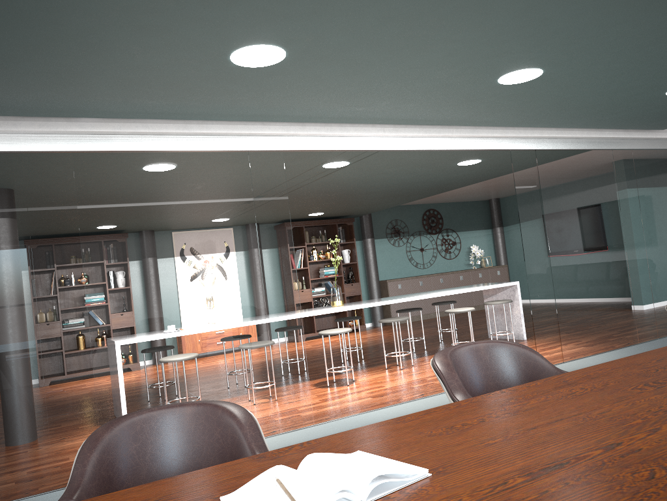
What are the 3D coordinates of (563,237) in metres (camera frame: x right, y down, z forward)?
(1.96, -0.11, 4.92)

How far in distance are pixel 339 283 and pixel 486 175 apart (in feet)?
12.4

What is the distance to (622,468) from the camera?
0.85 m

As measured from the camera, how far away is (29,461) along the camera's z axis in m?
2.96

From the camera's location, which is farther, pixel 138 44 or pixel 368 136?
pixel 368 136

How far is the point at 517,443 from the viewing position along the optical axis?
1.01m

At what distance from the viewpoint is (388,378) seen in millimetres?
5464

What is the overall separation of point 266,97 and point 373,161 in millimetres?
2337

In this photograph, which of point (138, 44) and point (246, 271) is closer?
point (138, 44)

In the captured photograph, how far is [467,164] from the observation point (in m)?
6.08

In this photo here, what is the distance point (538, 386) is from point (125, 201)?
2600 millimetres

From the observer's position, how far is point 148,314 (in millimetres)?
3298

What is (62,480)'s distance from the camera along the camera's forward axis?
3.03m

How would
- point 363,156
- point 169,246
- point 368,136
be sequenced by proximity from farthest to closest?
point 363,156
point 368,136
point 169,246

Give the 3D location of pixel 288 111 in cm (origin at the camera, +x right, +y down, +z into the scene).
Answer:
(-27, -83, 344)

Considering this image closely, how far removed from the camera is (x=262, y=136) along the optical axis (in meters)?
3.70

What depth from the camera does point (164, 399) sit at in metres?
3.30

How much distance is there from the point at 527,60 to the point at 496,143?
1629mm

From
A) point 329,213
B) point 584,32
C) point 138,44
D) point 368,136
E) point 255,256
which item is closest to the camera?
point 138,44

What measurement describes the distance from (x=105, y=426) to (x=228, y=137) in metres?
2.51

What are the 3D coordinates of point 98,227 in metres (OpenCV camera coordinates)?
(-1.31, -0.13, 3.22)

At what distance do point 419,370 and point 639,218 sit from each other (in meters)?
2.52

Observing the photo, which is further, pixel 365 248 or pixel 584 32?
pixel 365 248
